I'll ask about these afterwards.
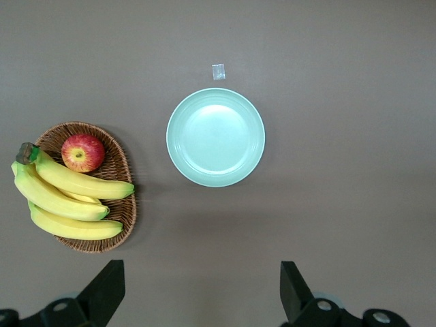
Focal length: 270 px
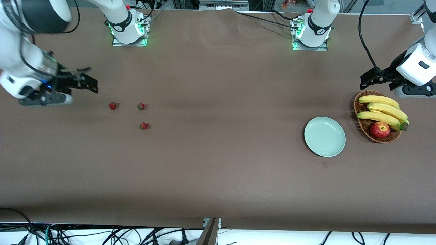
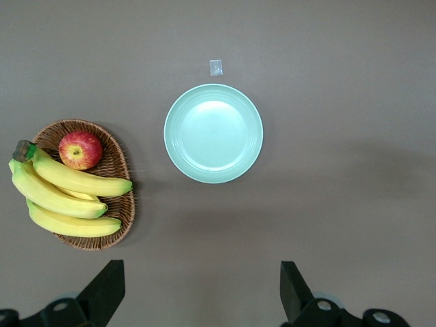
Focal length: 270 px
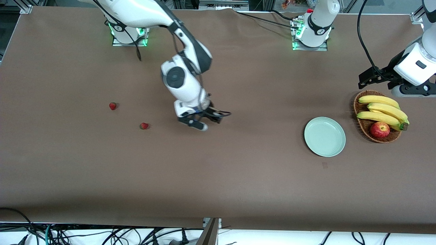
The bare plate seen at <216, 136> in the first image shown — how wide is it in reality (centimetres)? 19.7 cm
